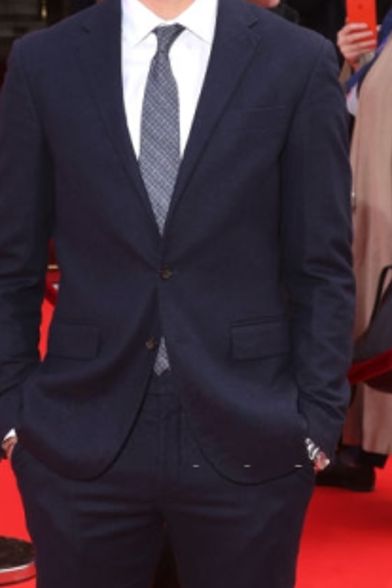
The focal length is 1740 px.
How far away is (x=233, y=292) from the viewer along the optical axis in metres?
2.41

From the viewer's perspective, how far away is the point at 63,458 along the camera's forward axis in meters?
2.39

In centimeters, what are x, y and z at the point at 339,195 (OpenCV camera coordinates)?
(20, -14, 245)

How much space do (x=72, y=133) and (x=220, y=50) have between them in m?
0.23

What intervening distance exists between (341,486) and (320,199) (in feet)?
10.4

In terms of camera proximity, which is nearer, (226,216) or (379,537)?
(226,216)

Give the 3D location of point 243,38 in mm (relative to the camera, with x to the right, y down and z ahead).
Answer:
(65, -350, 2430)

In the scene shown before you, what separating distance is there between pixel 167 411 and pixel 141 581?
0.28 meters

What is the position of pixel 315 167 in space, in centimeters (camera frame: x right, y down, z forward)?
(16, -17, 242)

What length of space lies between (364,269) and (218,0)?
8.52ft

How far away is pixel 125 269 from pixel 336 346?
32 centimetres

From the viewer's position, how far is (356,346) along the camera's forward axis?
15.0ft

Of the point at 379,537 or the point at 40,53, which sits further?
the point at 379,537

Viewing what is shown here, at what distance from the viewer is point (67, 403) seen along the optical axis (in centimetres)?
243

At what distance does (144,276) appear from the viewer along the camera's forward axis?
2.38 metres

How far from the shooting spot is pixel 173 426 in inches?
93.8

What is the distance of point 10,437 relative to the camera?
2483mm

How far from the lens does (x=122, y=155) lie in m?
2.37

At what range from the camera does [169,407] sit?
2.39 metres

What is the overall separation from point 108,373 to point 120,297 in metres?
0.10

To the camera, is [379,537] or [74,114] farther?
[379,537]
